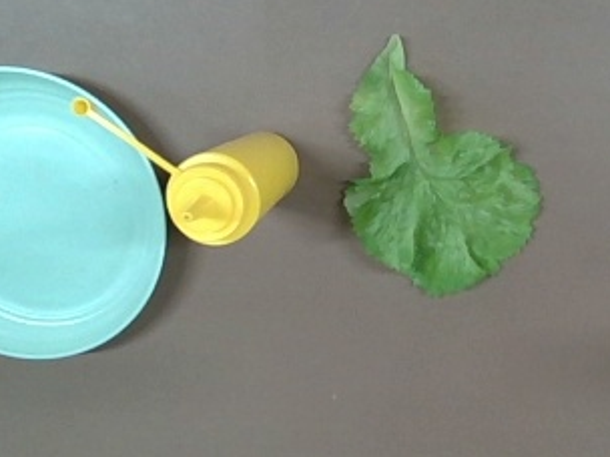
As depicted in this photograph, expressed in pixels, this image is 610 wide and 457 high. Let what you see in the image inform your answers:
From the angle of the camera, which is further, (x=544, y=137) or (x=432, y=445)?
(x=432, y=445)

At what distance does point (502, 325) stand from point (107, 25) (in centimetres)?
33.4

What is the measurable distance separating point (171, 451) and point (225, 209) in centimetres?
27.5

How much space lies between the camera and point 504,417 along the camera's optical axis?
54.2 centimetres

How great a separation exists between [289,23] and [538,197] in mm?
199

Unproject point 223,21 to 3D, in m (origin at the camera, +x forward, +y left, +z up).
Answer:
(0.524, 0.051, 0.135)

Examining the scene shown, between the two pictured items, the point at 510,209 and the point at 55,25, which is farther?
the point at 55,25

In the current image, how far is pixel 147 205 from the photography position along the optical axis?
1.788 feet

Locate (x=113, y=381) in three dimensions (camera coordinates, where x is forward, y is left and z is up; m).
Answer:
(0.589, 0.138, -0.113)

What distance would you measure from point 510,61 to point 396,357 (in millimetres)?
219

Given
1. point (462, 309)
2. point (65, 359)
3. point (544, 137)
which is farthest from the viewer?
point (65, 359)

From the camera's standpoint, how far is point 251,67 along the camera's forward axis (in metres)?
0.527

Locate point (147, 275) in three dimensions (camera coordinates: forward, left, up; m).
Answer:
(0.546, 0.104, -0.033)

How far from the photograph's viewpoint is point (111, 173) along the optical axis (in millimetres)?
550

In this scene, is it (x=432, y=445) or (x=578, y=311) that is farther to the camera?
(x=432, y=445)

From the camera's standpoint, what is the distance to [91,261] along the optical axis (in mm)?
565

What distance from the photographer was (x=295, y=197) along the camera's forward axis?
539 millimetres

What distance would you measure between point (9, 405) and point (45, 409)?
0.028 meters

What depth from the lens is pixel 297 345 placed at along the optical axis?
0.559m

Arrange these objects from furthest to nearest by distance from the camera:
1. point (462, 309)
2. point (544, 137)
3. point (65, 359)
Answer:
point (65, 359), point (462, 309), point (544, 137)

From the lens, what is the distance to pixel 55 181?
1.839 feet

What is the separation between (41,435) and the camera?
609 millimetres

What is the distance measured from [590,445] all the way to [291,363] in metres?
0.225
